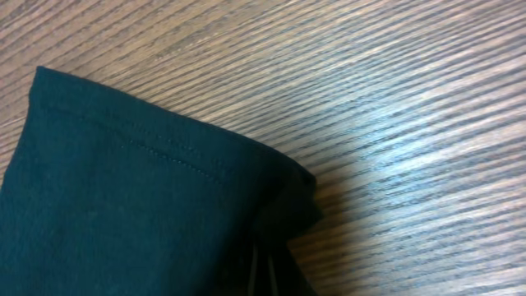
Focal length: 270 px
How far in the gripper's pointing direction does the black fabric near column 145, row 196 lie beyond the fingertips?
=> Roughly 20 millimeters
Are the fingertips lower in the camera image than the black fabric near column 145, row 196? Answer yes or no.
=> Yes
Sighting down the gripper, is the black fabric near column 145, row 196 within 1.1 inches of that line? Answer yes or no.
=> No
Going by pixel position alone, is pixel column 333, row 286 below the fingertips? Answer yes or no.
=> Yes
